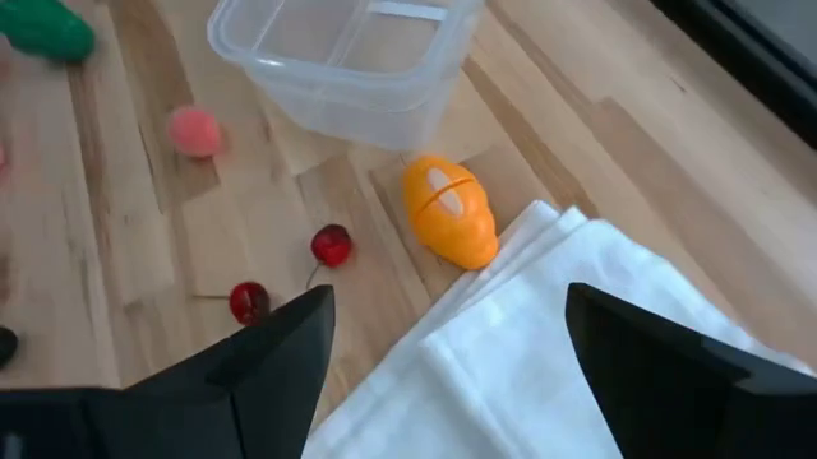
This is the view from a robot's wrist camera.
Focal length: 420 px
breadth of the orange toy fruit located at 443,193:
4.2 centimetres
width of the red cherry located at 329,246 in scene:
2.3 centimetres
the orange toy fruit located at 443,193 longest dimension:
6.2 centimetres
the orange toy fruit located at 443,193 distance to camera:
21.3 centimetres
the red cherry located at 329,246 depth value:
23.0 centimetres
